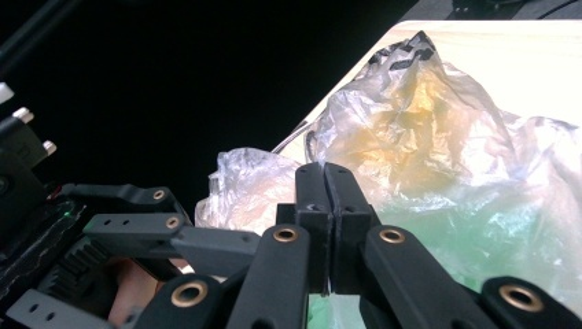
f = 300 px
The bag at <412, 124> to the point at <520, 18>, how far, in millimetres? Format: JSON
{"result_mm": 1553}
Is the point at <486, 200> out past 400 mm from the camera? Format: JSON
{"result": false}
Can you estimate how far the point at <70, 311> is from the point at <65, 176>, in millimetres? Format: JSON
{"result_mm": 914}
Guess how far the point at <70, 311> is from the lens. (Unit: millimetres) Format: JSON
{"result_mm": 107}
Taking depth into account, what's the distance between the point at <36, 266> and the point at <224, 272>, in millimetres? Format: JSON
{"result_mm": 87}
